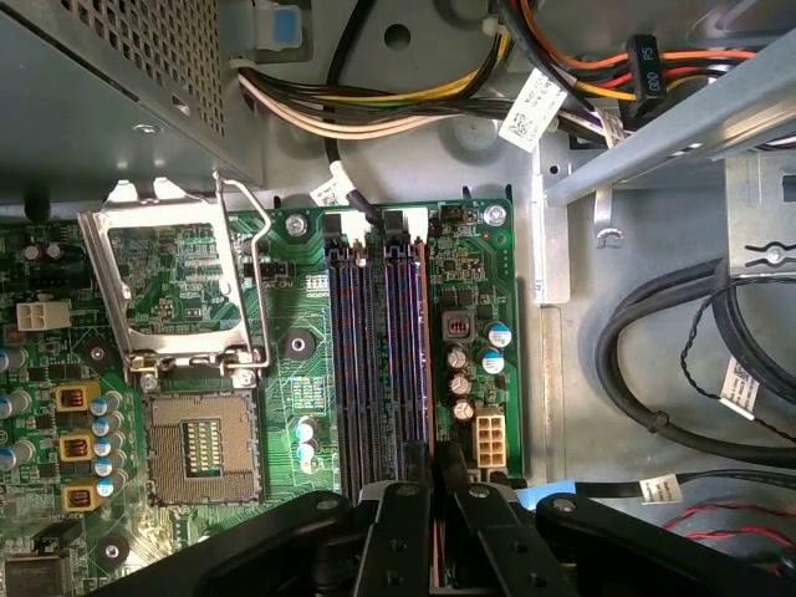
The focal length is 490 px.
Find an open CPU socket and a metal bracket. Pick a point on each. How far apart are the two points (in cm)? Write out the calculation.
Open CPU socket: pixel (200, 454), depth ≈ 18.2 cm
Metal bracket: pixel (672, 138), depth ≈ 9.7 cm
Difference across the image ≈ 15.6 cm
Depth difference = 18.2 - 9.7 = 8.5 cm
Distance = √(difference across the image² + depth difference²) = √(15.6² + 8.5²) = 17.8 cm
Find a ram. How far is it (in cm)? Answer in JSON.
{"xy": [425, 374], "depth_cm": 17.1}
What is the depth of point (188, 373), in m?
0.179
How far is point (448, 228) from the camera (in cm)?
17.9
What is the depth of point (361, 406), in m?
0.176
